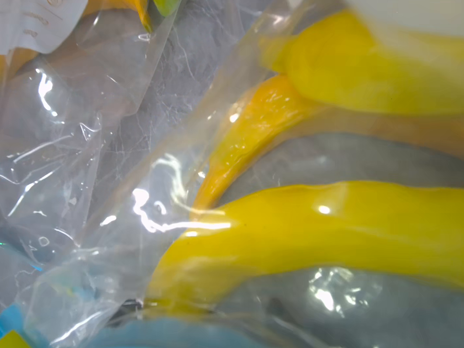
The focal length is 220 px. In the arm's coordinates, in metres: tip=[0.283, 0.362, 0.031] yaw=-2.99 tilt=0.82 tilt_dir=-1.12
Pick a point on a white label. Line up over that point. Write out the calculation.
White label: at (9, 22)
Spot straight below the gripper: (214, 303)
Gap right in the image ≈ -0.129 m
Gap up in the image ≈ 0.162 m
Image right, in the arm's axes = (cos(yaw), sin(yaw)) = (cos(-2.99), sin(-2.99)) = (-0.989, -0.151)
Image up, in the arm's axes = (-sin(yaw), cos(yaw)) = (0.151, -0.989)
Move = gap right × image right + gap up × image up = -0.129 × (-0.989, -0.151) + 0.162 × (0.151, -0.989) = (0.152, -0.141) m
Goal = tip + move = (0.283, 0.362) + (0.152, -0.141) = (0.435, 0.221) m
Length of the move = √(0.152² + (-0.141)²) = 0.207 m
Lined up before the move (within 0.02 m)? 0.207 ≥ 0.02, so no
